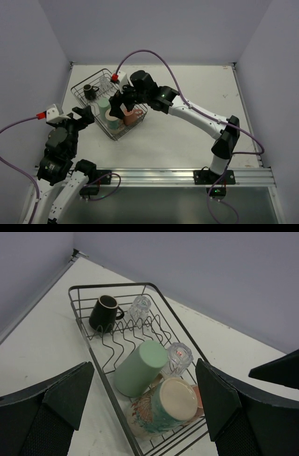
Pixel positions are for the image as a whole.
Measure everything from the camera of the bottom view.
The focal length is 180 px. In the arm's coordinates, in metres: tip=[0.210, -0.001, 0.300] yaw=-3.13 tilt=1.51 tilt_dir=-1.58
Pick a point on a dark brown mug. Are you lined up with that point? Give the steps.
Dark brown mug: at (104, 312)
Going straight down, the gripper lands at: (92, 441)
Gap right in the picture ~ -0.036 m, ignoring height (the point only appears right of the landing spot because of the viewpoint)
Gap up in the picture ~ 0.253 m
Picture right, in the arm's axes = (cos(yaw), sin(yaw)) = (cos(-3.13), sin(-3.13)) = (-1.000, -0.012)
Picture up, in the arm's axes = (-sin(yaw), cos(yaw)) = (0.012, -1.000)
Move = gap right * picture right + gap up * picture up = -0.036 * (-1.000, -0.012) + 0.253 * (0.012, -1.000) = (0.039, -0.253) m
Target = tip + move = (0.210, -0.001) + (0.039, -0.253) = (0.249, -0.254) m
Length of the move = sqrt(0.039**2 + (-0.253)**2) = 0.256 m
Lined up (within 0.02 m)? 0.256 >= 0.02, so no
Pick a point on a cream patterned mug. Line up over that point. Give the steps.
Cream patterned mug: at (166, 411)
Going straight down, the gripper lands at: (92, 441)
Gap right in the picture ~ 0.084 m
Gap up in the picture ~ 0.019 m
Picture right, in the arm's axes = (cos(yaw), sin(yaw)) = (cos(-3.13), sin(-3.13)) = (-1.000, -0.012)
Picture up, in the arm's axes = (-sin(yaw), cos(yaw)) = (0.012, -1.000)
Move = gap right * picture right + gap up * picture up = 0.084 * (-1.000, -0.012) + 0.019 * (0.012, -1.000) = (-0.084, -0.020) m
Target = tip + move = (0.210, -0.001) + (-0.084, -0.020) = (0.126, -0.021) m
Length of the move = sqrt((-0.084)**2 + (-0.020)**2) = 0.086 m
Lined up before moving (within 0.02 m)? 0.086 >= 0.02, so no
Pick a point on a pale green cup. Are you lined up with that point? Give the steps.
Pale green cup: at (140, 368)
Going straight down, the gripper lands at: (92, 441)
Gap right in the picture ~ 0.047 m
Gap up in the picture ~ 0.099 m
Picture right, in the arm's axes = (cos(yaw), sin(yaw)) = (cos(-3.13), sin(-3.13)) = (-1.000, -0.012)
Picture up, in the arm's axes = (-sin(yaw), cos(yaw)) = (0.012, -1.000)
Move = gap right * picture right + gap up * picture up = 0.047 * (-1.000, -0.012) + 0.099 * (0.012, -1.000) = (-0.046, -0.100) m
Target = tip + move = (0.210, -0.001) + (-0.046, -0.100) = (0.164, -0.101) m
Length of the move = sqrt((-0.046)**2 + (-0.100)**2) = 0.110 m
Lined up (within 0.02 m)? 0.110 >= 0.02, so no
